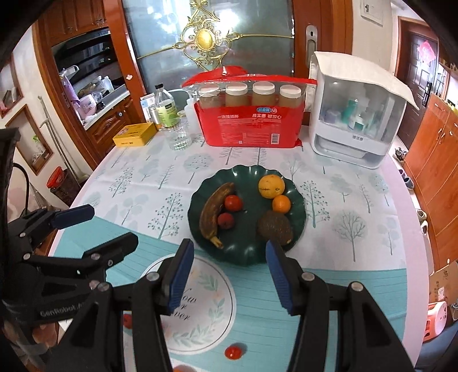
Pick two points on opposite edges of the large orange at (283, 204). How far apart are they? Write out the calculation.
Physical size ≈ 3.7 cm
Opposite edges: (272, 201), (290, 206)
Size in the image = sqrt((290 - 272)^2 + (206 - 201)^2) = 19 px
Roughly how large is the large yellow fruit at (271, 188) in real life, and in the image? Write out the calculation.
Physical size ≈ 5.0 cm
Opposite edges: (271, 174), (271, 198)
Size in the image = 198 - 174 = 24 px
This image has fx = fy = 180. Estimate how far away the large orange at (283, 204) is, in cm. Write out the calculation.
Distance = focal length * physical size / size in the image = 180 * 3.7 / 19 = 35.1 cm
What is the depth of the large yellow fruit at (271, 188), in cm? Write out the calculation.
Distance = focal length * physical size / size in the image = 180 * 5.0 / 24 = 37.5 cm
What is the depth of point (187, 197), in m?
0.41
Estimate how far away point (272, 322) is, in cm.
23.1
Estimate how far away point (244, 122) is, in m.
0.42
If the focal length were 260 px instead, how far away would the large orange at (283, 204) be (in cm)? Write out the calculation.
Distance = focal length * physical size / size in the image = 260 * 3.7 / 19 = 50.6 cm
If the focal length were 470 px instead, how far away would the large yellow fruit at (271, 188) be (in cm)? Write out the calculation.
Distance = focal length * physical size / size in the image = 470 * 5.0 / 24 = 97.9 cm
